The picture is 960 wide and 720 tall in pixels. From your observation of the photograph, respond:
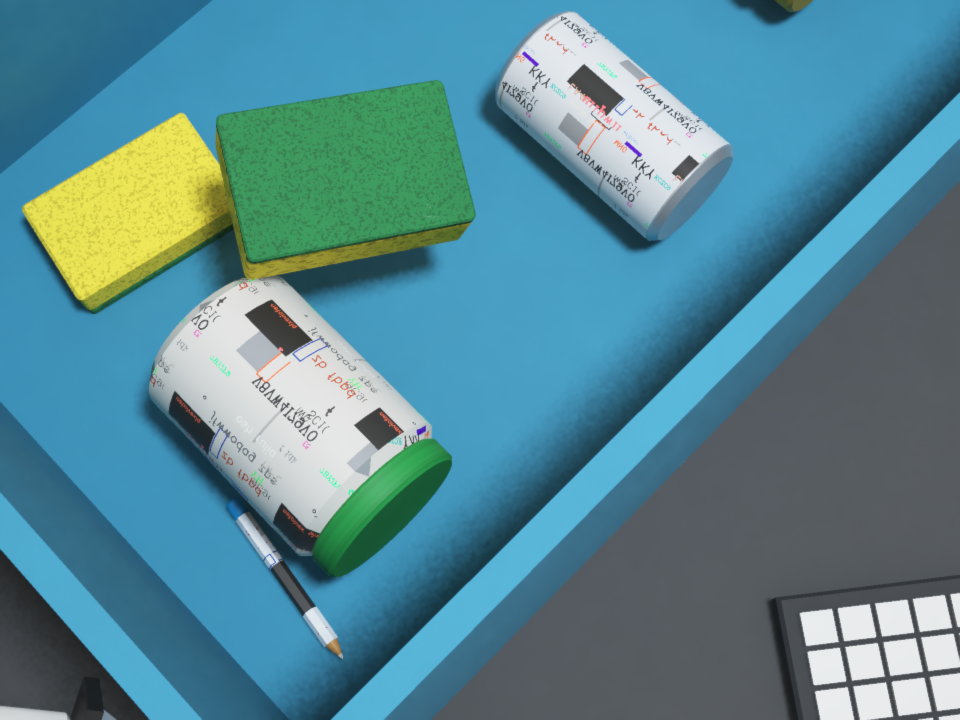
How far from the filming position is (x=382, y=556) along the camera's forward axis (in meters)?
0.651

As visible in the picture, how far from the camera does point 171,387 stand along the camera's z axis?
601mm

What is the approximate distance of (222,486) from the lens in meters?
0.662

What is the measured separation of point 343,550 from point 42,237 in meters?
0.251

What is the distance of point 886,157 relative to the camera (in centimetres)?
71.5

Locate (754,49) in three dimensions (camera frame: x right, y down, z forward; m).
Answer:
(0.160, -0.182, 0.736)

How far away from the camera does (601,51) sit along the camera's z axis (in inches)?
26.22

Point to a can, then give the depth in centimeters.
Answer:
(612, 125), 65.2 centimeters

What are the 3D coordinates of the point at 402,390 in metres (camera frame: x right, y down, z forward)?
(-0.042, 0.016, 0.677)

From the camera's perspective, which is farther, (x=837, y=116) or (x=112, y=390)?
(x=837, y=116)

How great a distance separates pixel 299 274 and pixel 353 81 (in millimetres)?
123

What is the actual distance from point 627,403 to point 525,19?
24.1 centimetres

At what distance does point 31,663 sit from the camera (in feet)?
2.098

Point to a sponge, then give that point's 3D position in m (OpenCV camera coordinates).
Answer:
(343, 178), at (-0.064, -0.085, 0.592)

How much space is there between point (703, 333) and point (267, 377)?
0.795 ft

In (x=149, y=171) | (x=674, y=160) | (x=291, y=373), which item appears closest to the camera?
(x=291, y=373)

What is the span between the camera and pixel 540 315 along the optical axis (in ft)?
2.260

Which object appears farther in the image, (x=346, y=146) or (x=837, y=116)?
(x=837, y=116)

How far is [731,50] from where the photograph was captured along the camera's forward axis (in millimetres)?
736
